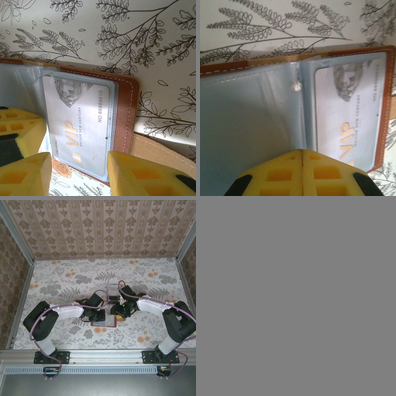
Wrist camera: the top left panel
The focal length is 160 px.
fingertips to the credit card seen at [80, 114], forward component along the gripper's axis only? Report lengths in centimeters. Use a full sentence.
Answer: The forward distance from the fingertips along the approach axis to the credit card seen at [80, 114] is 3.4 cm.
